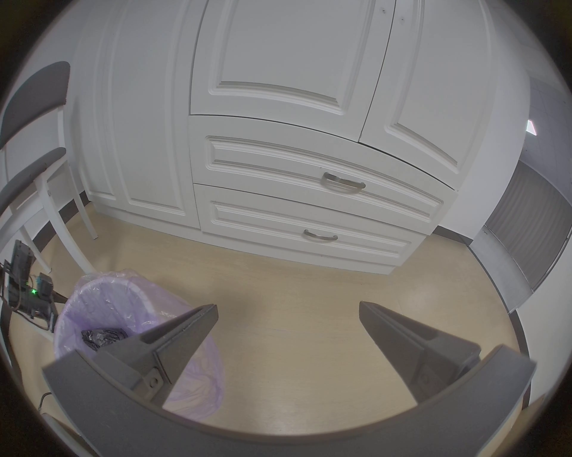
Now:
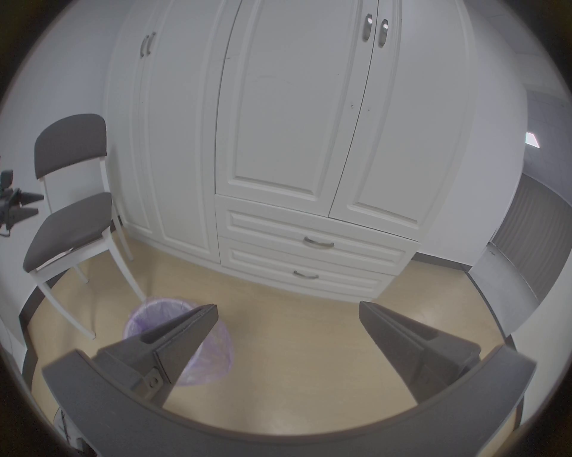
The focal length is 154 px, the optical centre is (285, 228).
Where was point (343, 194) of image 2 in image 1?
[379, 109]
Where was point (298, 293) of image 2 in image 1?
[306, 264]
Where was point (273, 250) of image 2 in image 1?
[275, 198]
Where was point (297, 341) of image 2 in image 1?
[313, 328]
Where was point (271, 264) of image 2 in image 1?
[271, 222]
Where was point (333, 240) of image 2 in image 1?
[363, 179]
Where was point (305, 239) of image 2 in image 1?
[325, 176]
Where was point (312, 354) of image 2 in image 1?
[335, 344]
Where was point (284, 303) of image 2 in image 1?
[290, 278]
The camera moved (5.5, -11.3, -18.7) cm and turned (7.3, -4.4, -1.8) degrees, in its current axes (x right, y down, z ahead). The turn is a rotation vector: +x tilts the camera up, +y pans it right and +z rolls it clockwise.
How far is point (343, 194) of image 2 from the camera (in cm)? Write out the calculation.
Match in image 1: (379, 109)
Lens distortion: too large to triangulate
Depth ≈ 45.0 cm
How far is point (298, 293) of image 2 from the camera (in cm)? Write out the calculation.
Match in image 1: (306, 264)
Lens distortion: small
Without the rotation = (306, 264) rotated by (-7.3, 4.4, 1.8) degrees = (318, 287)
Disparity in x = 318 − 298 = 20 px
Pixels from centre = 318 − 285 = 33 px
Depth = (focal length × move right − pixels from centre × move ahead) ÷ disparity = (154 × 5.5 − 33 × (-18.7)) ÷ 20 = (847 − (-617.1)) ÷ 20 = 1464.1 ÷ 20 = 73.2 cm
